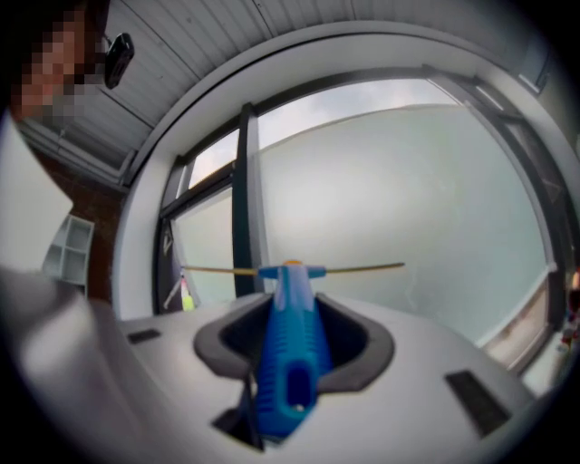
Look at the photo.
The 3D distance between the surface at (242,229) and the surface at (356,213) comes to 43cm.
Between the surface at (266,270) and the surface at (236,264), the one that lies farther from the camera is the surface at (236,264).
The z-distance from the camera to the surface at (356,213) is 48cm.
The Euclidean distance from the surface at (329,196) to the surface at (266,270) measures 45cm.
Checking the surface at (329,196) against the surface at (260,158), the one with less depth is the surface at (329,196).
From the surface at (260,158) to the surface at (217,209) it is 42cm.
